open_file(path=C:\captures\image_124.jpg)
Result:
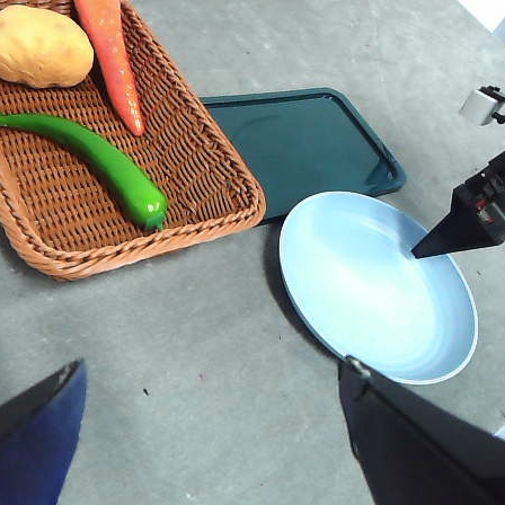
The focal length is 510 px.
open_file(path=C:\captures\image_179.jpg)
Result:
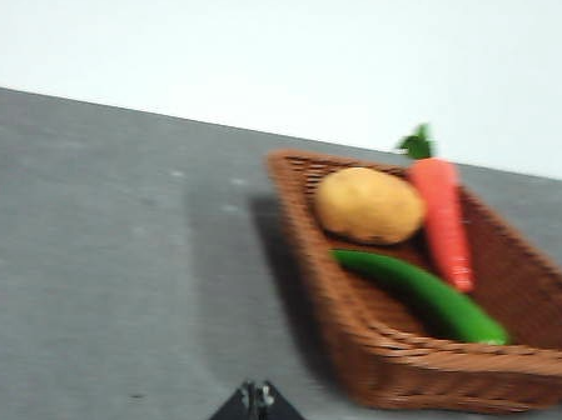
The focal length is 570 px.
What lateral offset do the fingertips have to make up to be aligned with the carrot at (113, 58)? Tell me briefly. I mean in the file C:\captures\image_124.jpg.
That's 88 mm to the left.
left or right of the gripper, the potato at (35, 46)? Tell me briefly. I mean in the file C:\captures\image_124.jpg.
It's left for the potato at (35, 46).
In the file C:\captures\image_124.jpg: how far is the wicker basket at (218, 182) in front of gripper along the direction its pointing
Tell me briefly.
About 303 mm.
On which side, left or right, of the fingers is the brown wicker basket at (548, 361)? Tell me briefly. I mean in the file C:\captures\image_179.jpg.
Easy: right.
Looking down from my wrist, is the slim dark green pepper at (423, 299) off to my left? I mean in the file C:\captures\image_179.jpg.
No.
